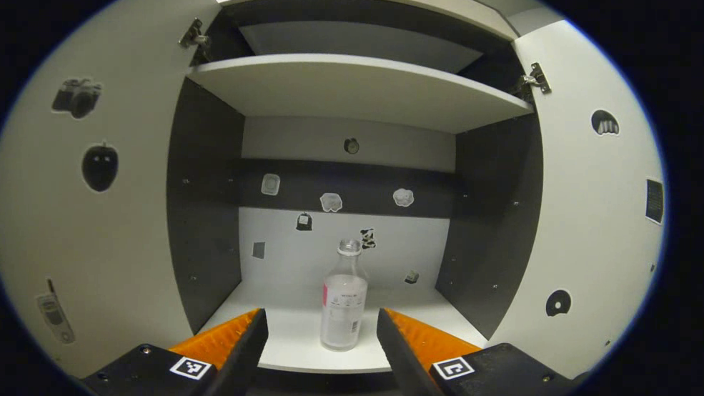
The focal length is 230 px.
**Question:** Guess how far point (375, 352) is from the lens. Use inches. Round it.
**Answer:** 10

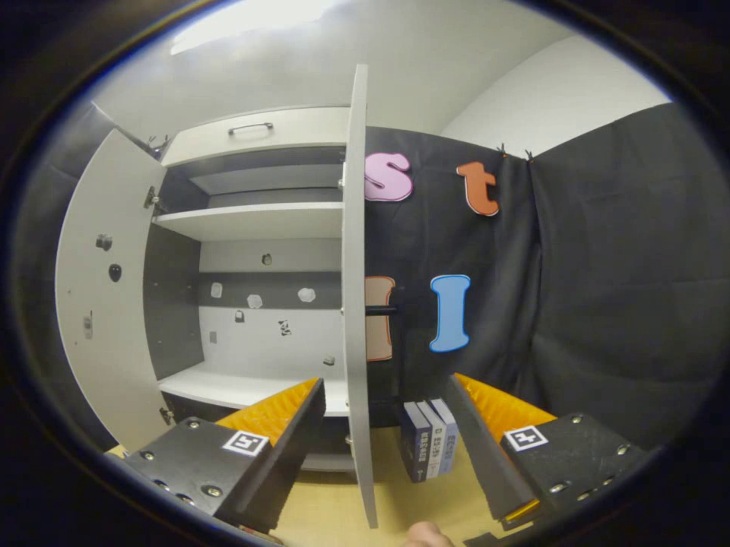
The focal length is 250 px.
**Question:** Guess how far point (534, 272) is from the lens. Use inches. Round it.
**Answer:** 29

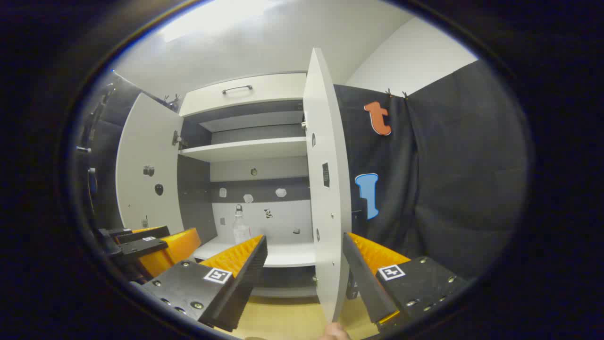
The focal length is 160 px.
**Question:** Guess how far point (371, 157) is from the lens. Use inches. Round it.
**Answer:** 30

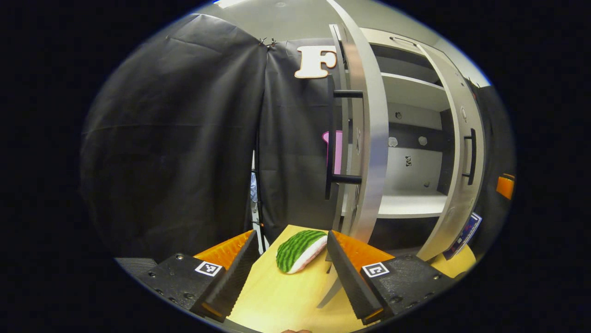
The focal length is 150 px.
**Question:** Guess how far point (283, 195) is from the lens. Use inches. Round it.
**Answer:** 31

